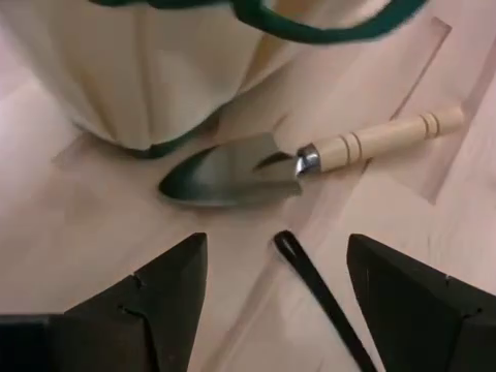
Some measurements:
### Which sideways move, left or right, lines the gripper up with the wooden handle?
Right.

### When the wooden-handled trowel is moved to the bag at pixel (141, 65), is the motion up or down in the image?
Up.

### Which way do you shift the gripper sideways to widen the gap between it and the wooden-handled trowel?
Right.

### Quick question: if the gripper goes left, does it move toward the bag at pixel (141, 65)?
Yes.

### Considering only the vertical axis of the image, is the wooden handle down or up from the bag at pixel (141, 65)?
Down.

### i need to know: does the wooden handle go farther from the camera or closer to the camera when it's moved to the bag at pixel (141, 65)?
Closer.

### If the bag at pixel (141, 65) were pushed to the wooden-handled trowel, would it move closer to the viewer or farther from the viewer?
Farther.

